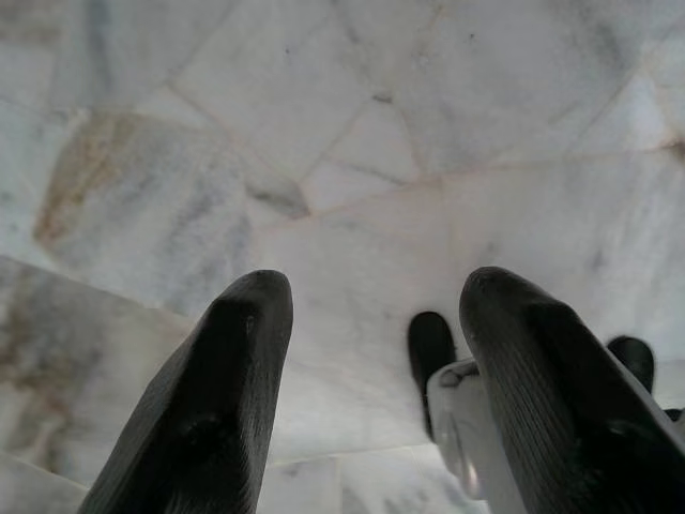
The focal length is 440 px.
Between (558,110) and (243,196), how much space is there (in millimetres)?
538

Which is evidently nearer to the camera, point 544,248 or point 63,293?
point 544,248

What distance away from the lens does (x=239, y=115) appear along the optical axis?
766 mm

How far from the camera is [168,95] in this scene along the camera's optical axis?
806 mm

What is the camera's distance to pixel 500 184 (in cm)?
69.1

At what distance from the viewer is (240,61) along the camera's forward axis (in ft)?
2.57

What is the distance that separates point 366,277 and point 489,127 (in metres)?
0.32

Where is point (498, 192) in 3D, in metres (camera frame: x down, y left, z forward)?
(-0.109, -0.243, 0.690)

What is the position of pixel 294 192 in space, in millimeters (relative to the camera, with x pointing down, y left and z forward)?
(-116, 87, 734)

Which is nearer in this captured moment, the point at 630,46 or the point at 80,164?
the point at 630,46

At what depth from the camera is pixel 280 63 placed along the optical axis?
2.514ft

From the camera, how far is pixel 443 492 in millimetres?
667

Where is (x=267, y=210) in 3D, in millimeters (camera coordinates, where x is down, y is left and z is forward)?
(-85, 135, 737)

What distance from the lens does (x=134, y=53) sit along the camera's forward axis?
0.84m

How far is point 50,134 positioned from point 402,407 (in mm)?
836

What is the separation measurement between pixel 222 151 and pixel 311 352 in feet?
1.26

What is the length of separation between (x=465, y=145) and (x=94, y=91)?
0.71m

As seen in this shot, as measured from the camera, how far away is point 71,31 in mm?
866

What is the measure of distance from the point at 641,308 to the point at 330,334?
47.8 centimetres

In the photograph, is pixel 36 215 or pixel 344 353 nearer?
pixel 344 353

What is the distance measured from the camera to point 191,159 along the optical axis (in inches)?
30.34
